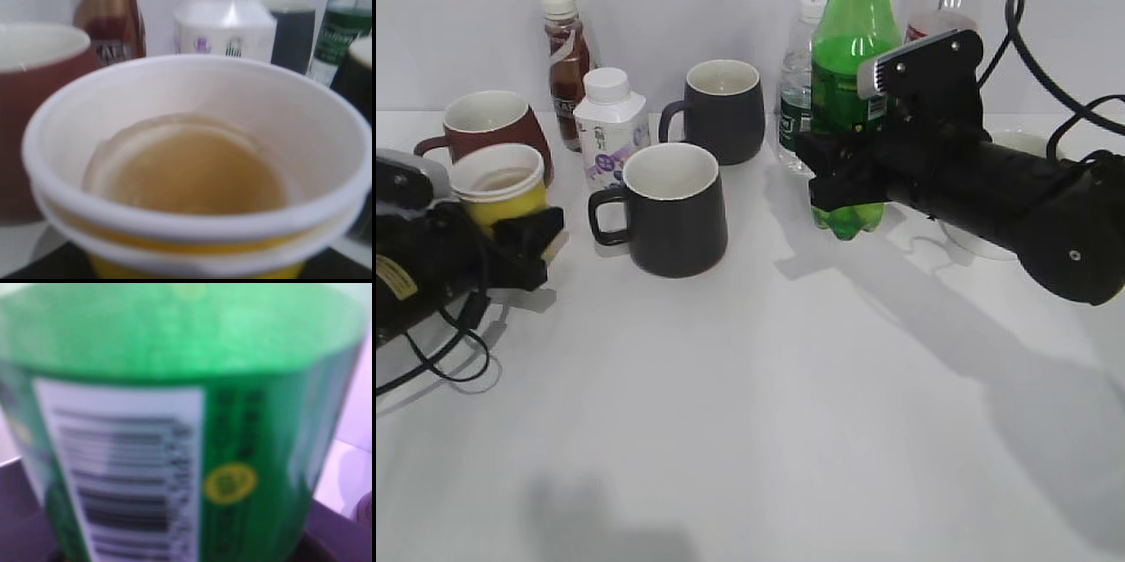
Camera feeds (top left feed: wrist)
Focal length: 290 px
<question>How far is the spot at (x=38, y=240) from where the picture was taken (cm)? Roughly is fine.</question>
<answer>13 centimetres</answer>
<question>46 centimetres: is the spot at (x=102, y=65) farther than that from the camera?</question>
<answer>no</answer>
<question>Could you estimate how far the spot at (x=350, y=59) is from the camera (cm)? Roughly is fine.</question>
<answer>14 centimetres</answer>
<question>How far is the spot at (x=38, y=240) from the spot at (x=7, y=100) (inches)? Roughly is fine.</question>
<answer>3 inches</answer>
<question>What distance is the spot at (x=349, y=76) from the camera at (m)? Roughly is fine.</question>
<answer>0.14 metres</answer>
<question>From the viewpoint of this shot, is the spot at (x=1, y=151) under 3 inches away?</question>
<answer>no</answer>
